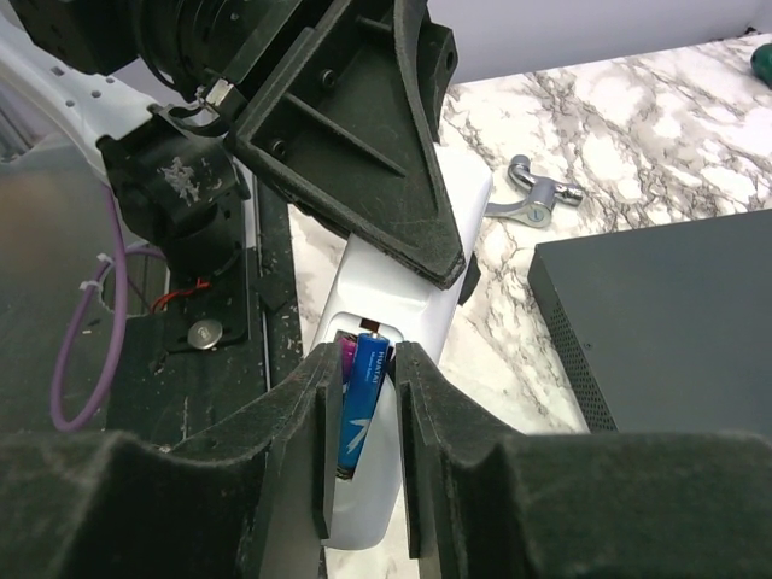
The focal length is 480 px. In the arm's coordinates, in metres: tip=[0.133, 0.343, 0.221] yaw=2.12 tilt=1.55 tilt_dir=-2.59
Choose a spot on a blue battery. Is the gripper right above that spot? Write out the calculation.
Blue battery: at (368, 370)
Spot straight below the gripper: (369, 354)
Gap right in the image ≈ 0.000 m
Gap up in the image ≈ -0.004 m
Image right, in the arm's axes = (cos(yaw), sin(yaw)) = (cos(2.12), sin(2.12)) = (-0.522, 0.853)
Image up, in the arm's axes = (-sin(yaw), cos(yaw)) = (-0.853, -0.522)
Move = gap right × image right + gap up × image up = 0.000 × (-0.522, 0.853) + (-0.004) × (-0.853, -0.522) = (0.003, 0.002) m
New position = tip + move = (0.133, 0.343) + (0.003, 0.002) = (0.136, 0.345) m
Distance to move = √(0.003² + 0.002²) = 0.004 m
Lined up (within 0.02 m)? 0.004 < 0.02, so yes
